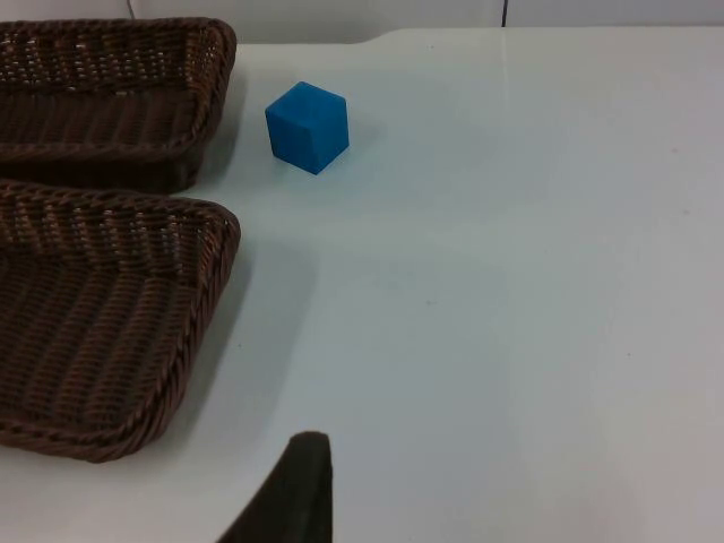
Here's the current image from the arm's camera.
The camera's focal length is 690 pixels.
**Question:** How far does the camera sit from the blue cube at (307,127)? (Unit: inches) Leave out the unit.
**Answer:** 21.7

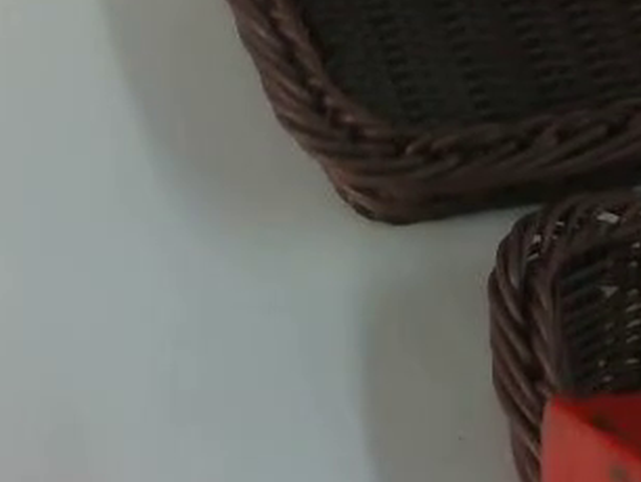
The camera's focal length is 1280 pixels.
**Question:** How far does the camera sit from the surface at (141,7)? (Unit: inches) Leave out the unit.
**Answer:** 16.6

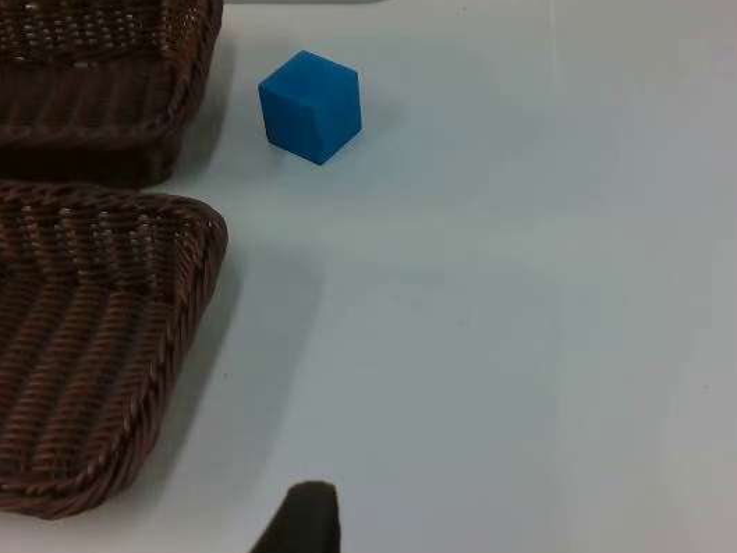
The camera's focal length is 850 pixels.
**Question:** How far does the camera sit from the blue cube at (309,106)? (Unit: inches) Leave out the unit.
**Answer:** 21.9

